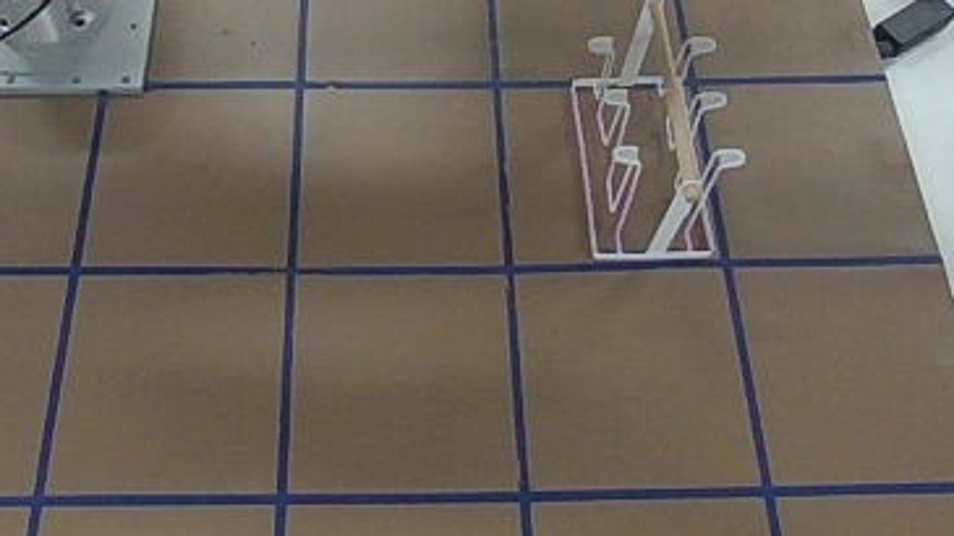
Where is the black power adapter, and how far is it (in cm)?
(918, 19), 129.0 cm
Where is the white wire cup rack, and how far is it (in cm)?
(649, 171), 111.1 cm
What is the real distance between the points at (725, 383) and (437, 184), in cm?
37.2
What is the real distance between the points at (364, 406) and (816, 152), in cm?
59.9
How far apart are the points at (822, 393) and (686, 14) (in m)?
0.485
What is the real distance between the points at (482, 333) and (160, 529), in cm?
37.3
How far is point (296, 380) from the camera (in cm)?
100.2
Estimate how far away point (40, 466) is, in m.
0.960
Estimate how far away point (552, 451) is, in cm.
96.4
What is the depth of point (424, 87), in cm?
118.1
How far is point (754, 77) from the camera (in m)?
1.181
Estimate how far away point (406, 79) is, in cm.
118.4
